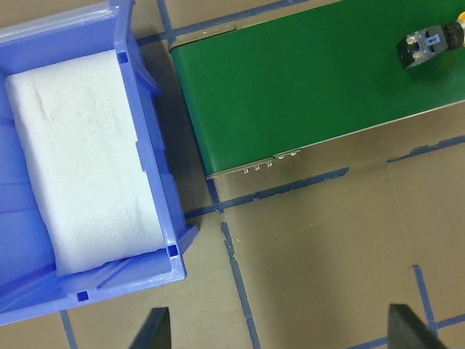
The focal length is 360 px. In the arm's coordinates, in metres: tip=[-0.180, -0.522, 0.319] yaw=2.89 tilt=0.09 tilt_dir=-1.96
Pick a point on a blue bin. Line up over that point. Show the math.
Blue bin: pixel (33, 292)
Going straight down, the gripper lands at: (255, 223)
Gap right in the image ≈ -0.250 m
Gap up in the image ≈ -0.063 m
Image right, in the arm's axes = (cos(yaw), sin(yaw)) = (cos(2.89), sin(2.89)) = (-0.969, 0.249)
Image up, in the arm's axes = (-sin(yaw), cos(yaw)) = (-0.249, -0.969)
Move = gap right × image right + gap up × image up = -0.250 × (-0.969, 0.249) + (-0.063) × (-0.249, -0.969) = (0.258, -0.001) m
Goal = tip + move = (-0.180, -0.522) + (0.258, -0.001) = (0.078, -0.523) m
Length of the move = √(0.258² + (-0.001)²) = 0.258 m
Lined up already (within 0.02 m)? 0.258 ≥ 0.02, so no
